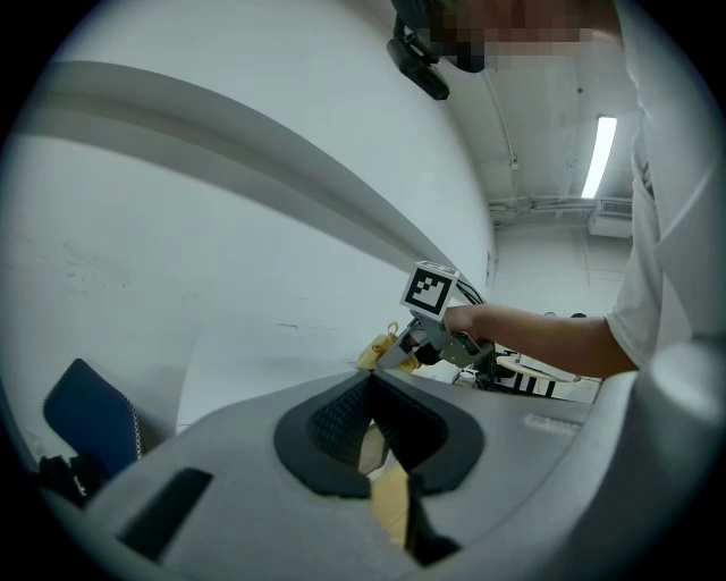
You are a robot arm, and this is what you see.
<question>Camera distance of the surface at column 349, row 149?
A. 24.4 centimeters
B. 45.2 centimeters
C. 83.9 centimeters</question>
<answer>B. 45.2 centimeters</answer>
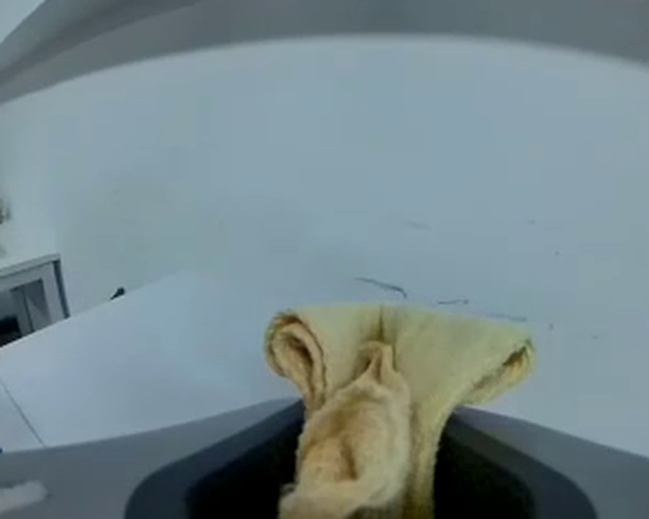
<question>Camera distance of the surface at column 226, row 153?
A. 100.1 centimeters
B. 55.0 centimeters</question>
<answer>B. 55.0 centimeters</answer>
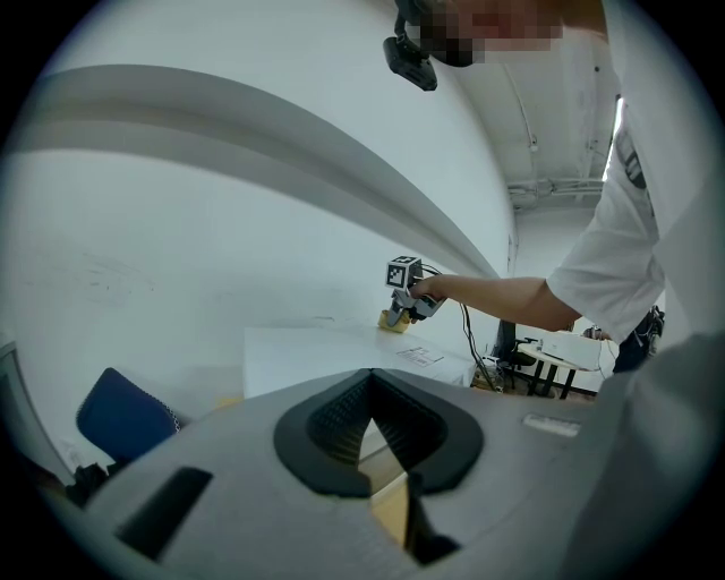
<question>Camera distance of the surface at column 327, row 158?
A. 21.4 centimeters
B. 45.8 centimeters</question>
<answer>B. 45.8 centimeters</answer>
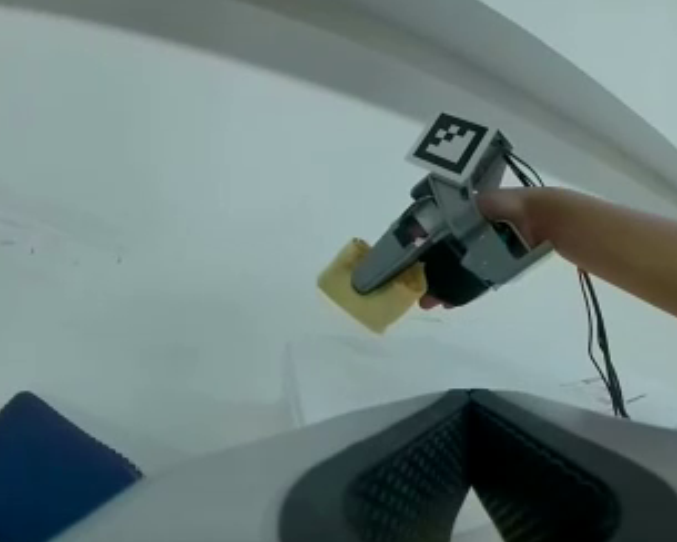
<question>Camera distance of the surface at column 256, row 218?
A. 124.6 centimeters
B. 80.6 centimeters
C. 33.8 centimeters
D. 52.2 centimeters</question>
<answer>D. 52.2 centimeters</answer>
